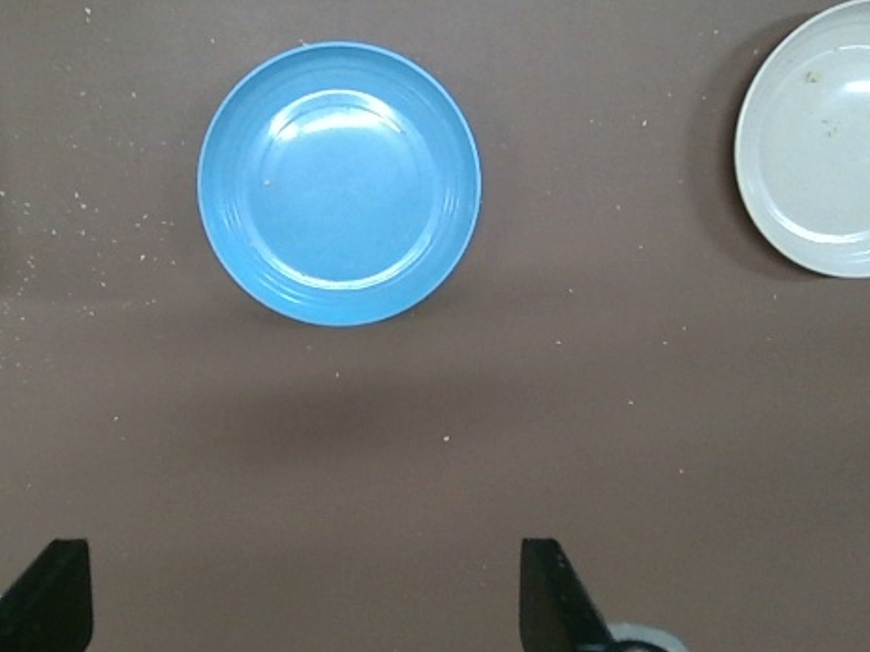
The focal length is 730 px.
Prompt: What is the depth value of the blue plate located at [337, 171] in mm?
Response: 528

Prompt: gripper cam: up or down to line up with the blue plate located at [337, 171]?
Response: up

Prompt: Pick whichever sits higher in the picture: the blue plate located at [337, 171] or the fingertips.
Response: the blue plate located at [337, 171]

